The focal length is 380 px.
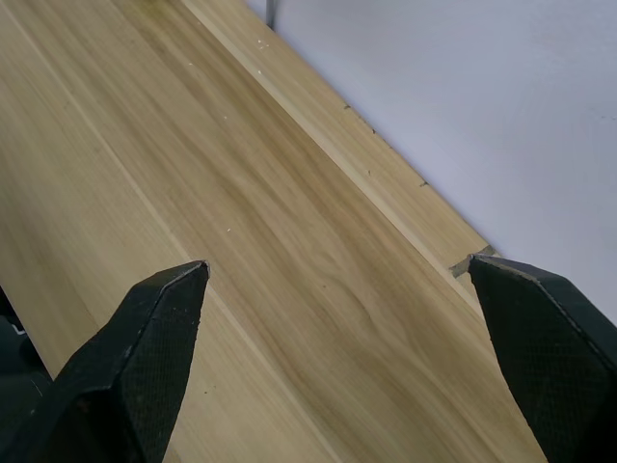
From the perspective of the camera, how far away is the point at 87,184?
0.286 m

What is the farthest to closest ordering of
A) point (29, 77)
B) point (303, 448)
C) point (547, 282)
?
point (29, 77), point (303, 448), point (547, 282)

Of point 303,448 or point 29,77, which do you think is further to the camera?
point 29,77

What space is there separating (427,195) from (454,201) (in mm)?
24

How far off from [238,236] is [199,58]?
0.198 meters

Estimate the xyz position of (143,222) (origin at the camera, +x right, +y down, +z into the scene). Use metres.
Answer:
(-0.125, -0.007, 0.281)

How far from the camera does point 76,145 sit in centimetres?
30.0

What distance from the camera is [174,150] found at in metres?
0.314

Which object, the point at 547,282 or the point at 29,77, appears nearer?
the point at 547,282

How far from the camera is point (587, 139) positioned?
22.6 centimetres

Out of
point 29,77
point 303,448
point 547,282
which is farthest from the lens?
point 29,77

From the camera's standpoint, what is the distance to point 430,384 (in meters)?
0.255

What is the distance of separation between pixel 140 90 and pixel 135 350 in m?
0.336

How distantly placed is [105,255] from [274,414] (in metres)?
0.159

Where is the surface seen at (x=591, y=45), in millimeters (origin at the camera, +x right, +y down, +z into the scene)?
(150, -99, 198)

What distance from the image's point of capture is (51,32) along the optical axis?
0.348 metres

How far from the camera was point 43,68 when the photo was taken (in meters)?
0.329

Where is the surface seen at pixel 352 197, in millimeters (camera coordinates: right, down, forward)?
(36, -29, 320)

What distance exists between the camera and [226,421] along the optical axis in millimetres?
230

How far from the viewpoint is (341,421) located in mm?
242

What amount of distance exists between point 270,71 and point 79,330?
281 millimetres

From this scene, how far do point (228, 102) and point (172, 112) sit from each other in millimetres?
51

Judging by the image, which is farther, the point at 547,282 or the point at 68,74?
the point at 68,74
